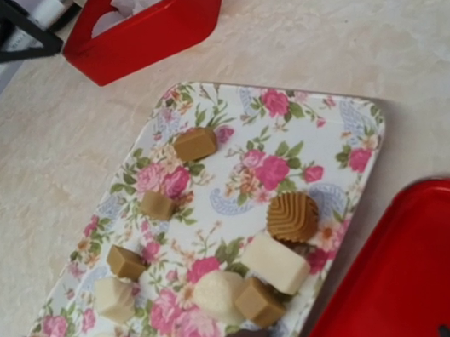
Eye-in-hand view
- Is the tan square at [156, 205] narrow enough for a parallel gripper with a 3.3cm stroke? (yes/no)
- yes
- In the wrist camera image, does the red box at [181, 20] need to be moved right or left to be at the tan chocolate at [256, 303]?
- right
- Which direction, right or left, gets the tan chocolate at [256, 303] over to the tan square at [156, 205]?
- left
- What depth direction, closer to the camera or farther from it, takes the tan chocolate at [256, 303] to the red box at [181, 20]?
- farther
